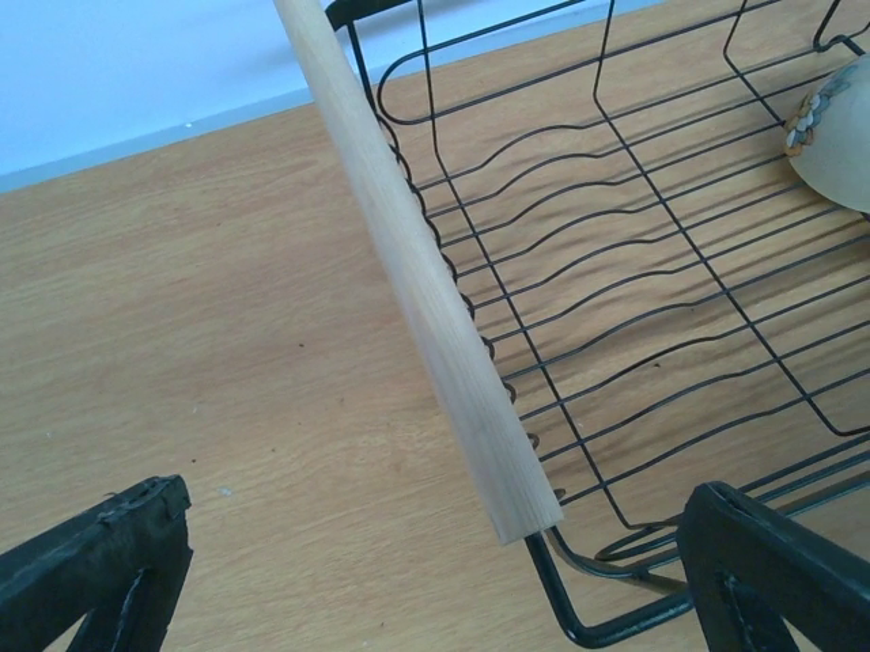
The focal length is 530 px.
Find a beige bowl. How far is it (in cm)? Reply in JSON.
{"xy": [829, 129], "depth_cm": 35.2}
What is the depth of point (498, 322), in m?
0.365
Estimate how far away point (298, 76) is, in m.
0.471
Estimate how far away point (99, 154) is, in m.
0.467
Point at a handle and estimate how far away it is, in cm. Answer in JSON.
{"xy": [521, 503], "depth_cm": 12.9}
